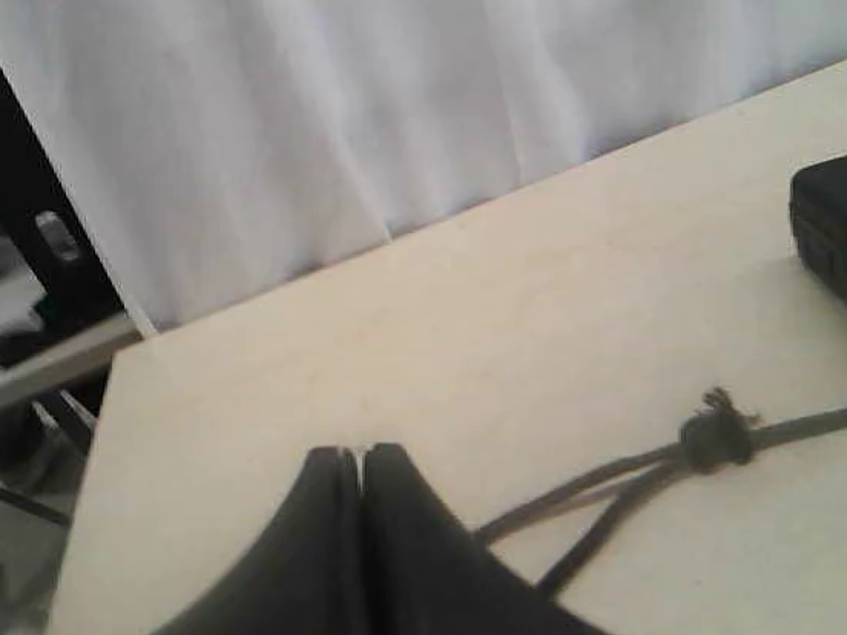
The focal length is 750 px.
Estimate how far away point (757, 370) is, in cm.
39.4
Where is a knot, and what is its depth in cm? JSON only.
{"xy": [714, 437], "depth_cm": 36.4}
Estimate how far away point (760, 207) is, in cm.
52.0
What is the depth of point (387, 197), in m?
0.684
